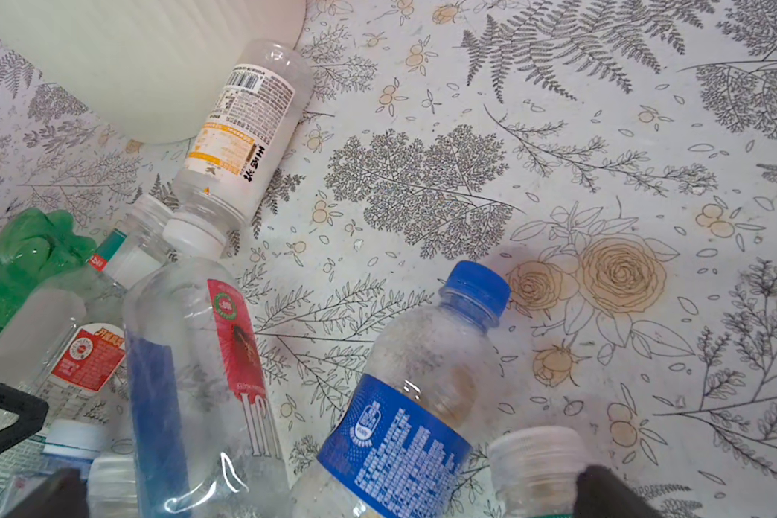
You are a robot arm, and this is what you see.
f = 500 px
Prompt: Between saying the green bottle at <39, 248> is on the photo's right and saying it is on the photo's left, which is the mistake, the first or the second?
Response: The first.

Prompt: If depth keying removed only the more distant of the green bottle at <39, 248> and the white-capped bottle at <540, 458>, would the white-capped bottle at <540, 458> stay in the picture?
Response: Yes.

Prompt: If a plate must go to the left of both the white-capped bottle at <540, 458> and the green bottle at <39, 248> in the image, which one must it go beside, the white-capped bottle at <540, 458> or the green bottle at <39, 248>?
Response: The green bottle.

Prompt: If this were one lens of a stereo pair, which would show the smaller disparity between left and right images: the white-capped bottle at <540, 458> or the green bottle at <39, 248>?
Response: The green bottle.

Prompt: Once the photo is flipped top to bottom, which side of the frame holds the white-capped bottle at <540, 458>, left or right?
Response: Right.

